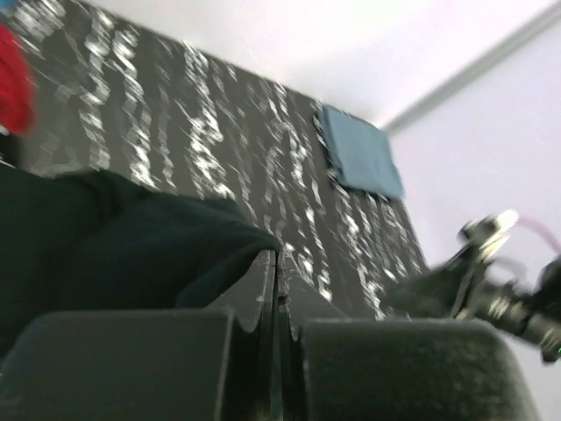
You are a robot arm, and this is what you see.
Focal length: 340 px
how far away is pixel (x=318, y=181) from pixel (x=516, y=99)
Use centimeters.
About 53.1 cm

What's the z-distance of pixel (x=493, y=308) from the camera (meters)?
About 0.397 m

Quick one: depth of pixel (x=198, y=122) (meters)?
About 0.587 m

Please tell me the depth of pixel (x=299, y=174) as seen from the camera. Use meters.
About 0.703 m

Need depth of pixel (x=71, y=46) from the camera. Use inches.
About 19.4 in

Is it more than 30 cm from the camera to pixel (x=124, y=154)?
Yes

